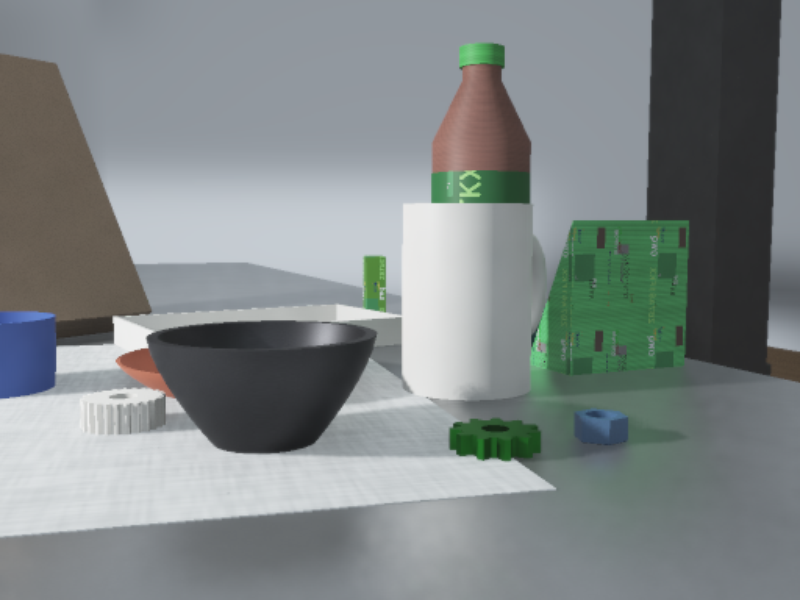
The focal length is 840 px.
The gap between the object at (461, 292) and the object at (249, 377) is 6.4 cm.
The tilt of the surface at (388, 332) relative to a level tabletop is 90°.
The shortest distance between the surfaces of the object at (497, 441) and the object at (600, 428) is 2.0 cm.
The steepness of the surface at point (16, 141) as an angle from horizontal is 61°.
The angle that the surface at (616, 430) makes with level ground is 90°.
